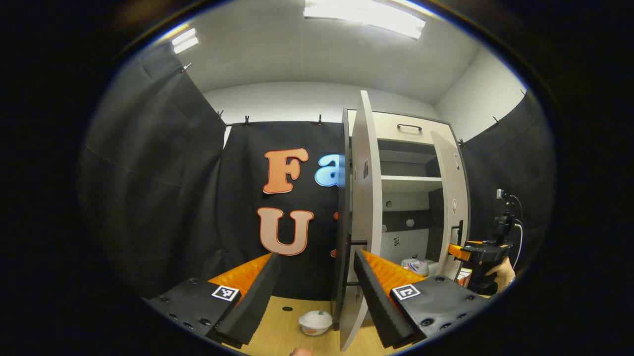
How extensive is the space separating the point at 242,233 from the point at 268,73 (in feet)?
7.666

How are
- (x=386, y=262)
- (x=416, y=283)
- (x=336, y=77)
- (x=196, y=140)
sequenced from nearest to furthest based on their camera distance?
(x=416, y=283)
(x=386, y=262)
(x=196, y=140)
(x=336, y=77)

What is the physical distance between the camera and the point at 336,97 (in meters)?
1.843

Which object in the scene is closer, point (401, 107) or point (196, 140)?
point (196, 140)

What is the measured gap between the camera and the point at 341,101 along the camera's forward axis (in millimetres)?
1828

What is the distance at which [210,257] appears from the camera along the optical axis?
600 mm

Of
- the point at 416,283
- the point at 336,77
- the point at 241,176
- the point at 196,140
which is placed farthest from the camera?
the point at 336,77

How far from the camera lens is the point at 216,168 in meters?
0.848

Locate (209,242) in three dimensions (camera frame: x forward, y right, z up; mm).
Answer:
(640, -577, -384)

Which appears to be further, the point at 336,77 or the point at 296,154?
the point at 336,77

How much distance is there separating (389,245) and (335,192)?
1.485 ft

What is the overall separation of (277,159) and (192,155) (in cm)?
51.8

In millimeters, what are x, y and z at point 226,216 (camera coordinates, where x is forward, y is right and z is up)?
(799, -531, -250)

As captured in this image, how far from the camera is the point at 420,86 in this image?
1669mm

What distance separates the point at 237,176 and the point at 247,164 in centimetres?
11.1

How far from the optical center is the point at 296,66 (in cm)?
164.0

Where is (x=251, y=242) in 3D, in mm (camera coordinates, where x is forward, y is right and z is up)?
(829, -393, -433)

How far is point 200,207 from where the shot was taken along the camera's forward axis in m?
0.653

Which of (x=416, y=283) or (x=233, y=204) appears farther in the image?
(x=233, y=204)

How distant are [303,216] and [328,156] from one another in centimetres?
44.0

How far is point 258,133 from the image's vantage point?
1015 mm

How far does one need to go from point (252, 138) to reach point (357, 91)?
1.772 m

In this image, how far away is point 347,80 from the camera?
74.33 inches
